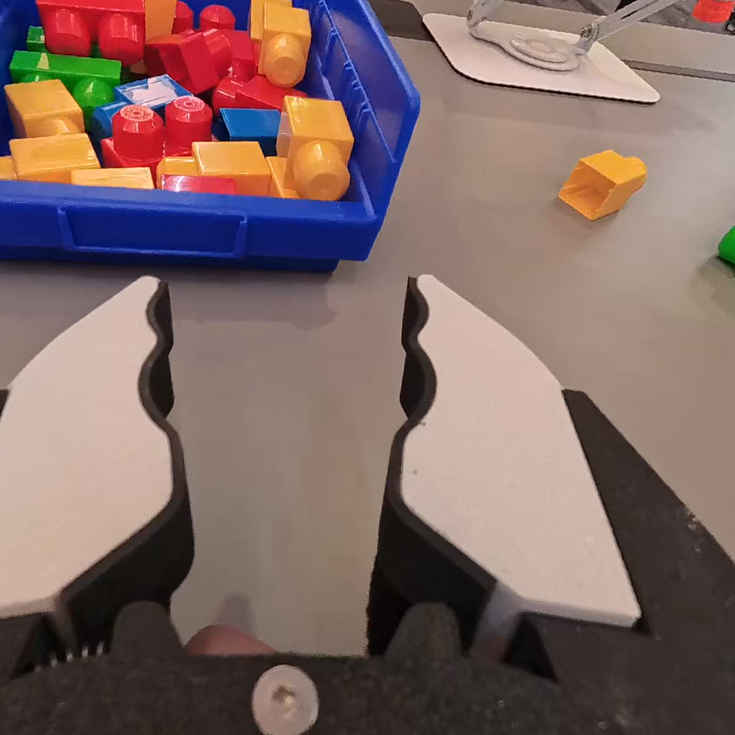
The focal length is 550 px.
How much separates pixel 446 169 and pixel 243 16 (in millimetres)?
207

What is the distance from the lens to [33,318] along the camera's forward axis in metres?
0.226

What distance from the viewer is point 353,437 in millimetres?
237

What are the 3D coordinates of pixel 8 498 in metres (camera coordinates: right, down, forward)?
(-0.048, 0.017, 0.068)

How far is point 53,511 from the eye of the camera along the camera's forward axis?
0.067 meters

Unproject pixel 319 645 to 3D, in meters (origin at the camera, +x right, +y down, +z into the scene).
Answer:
(-0.018, 0.089, 0.185)

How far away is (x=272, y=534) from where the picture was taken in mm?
201

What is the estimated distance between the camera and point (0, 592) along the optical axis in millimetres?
59

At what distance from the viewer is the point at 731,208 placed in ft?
1.521

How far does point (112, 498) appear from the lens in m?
0.070

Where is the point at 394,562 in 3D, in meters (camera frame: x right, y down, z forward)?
(0.003, 0.026, 0.079)

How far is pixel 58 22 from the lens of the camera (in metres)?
0.289

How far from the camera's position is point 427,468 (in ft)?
0.263
